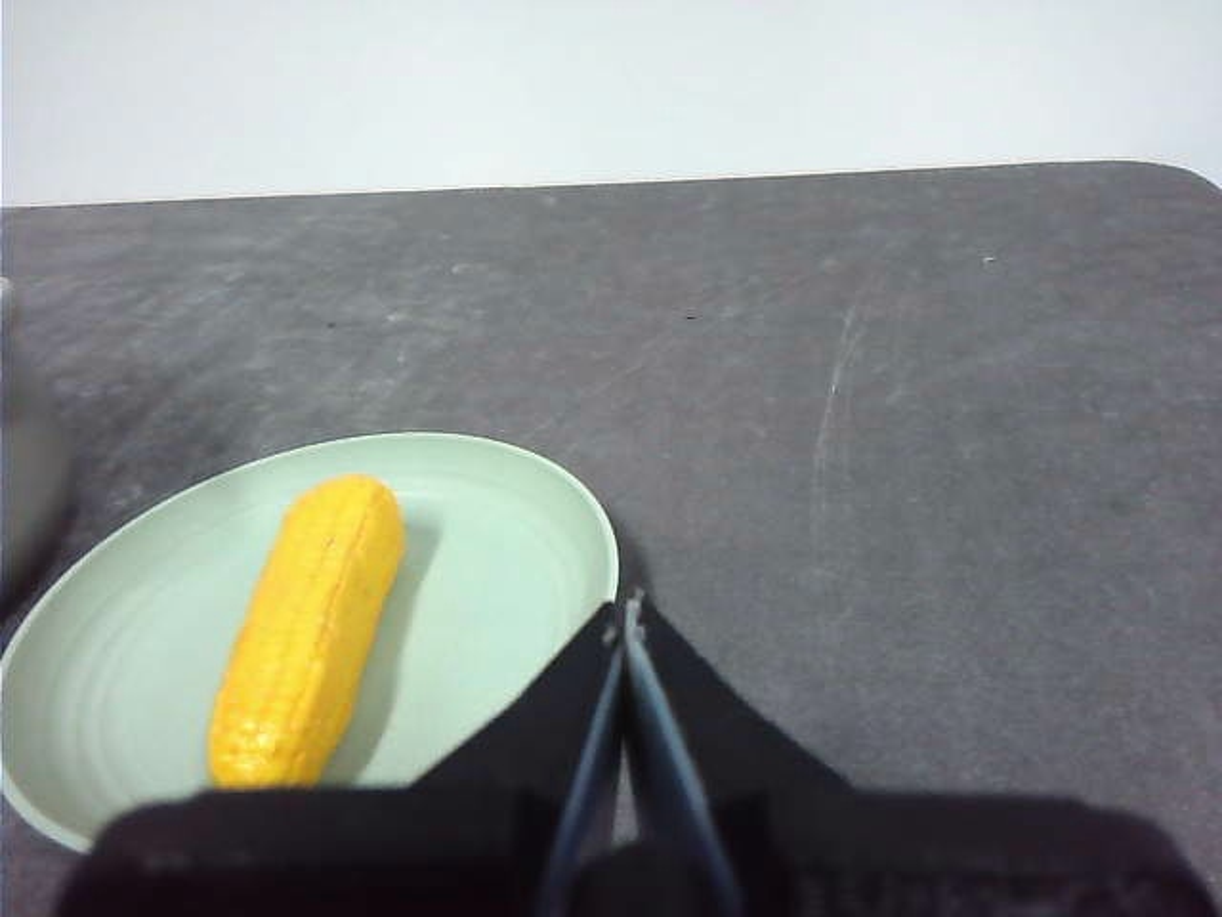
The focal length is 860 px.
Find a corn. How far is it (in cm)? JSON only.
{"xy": [287, 698], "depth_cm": 23.9}
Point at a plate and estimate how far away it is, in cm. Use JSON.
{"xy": [117, 660], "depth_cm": 29.9}
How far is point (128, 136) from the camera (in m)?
0.79
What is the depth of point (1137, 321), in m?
0.46
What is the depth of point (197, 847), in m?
0.05
